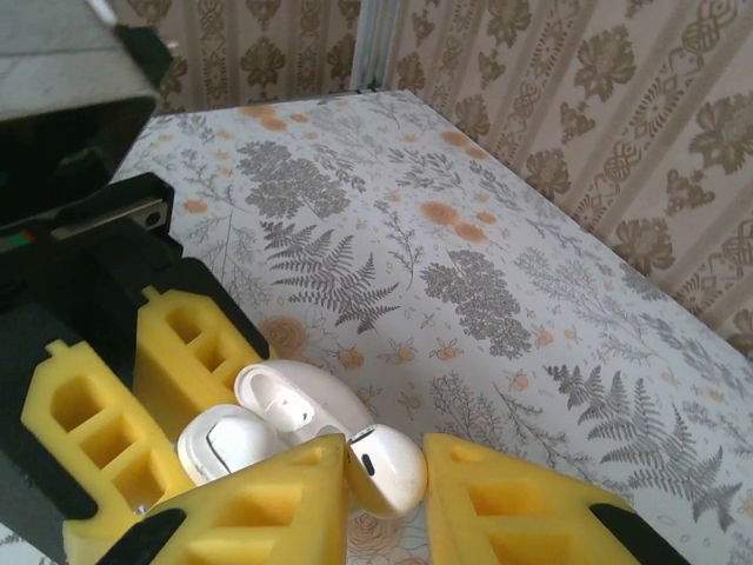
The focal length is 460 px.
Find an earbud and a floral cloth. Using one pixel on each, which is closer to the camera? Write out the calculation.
Earbud: at (385, 465), depth ≈ 8.1 cm
Floral cloth: at (391, 258), depth ≈ 44.2 cm
Compare the depths: 8.1 < 44.2
Closer: earbud
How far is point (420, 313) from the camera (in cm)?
39.9
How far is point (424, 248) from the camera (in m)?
0.461
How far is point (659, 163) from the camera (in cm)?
45.8
